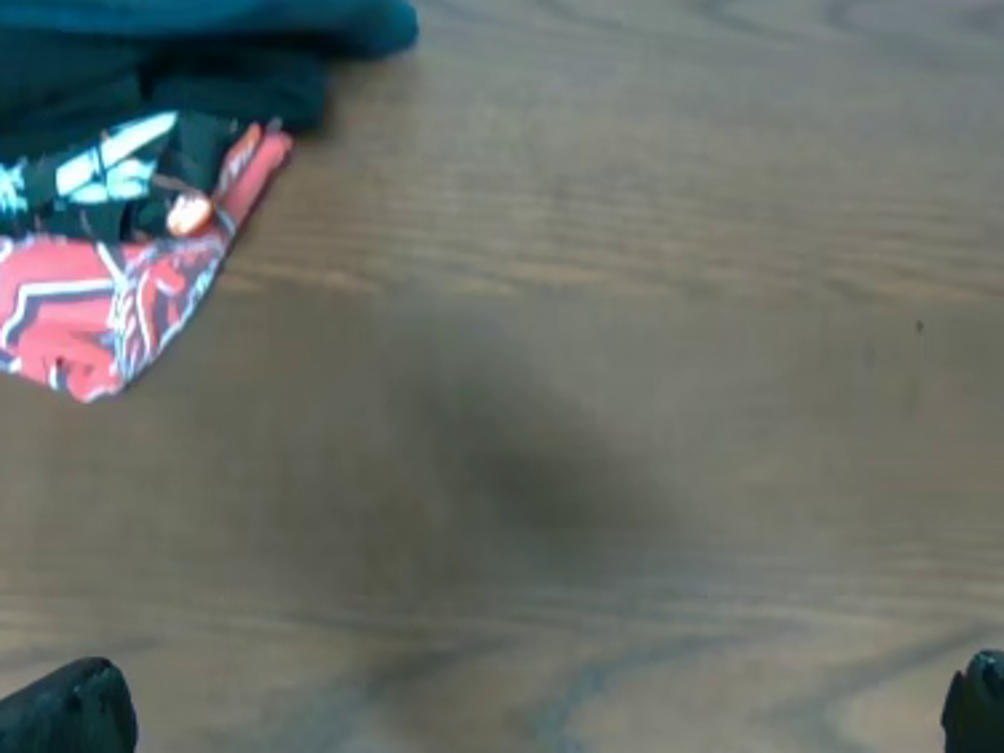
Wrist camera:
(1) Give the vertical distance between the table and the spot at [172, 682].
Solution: about 0.0 centimetres
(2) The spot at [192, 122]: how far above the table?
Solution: about 7.0 centimetres
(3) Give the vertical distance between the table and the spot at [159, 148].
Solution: about 7.0 centimetres
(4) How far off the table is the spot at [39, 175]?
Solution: about 6.6 centimetres
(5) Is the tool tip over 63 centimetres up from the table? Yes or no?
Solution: no
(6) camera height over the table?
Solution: about 37.0 centimetres
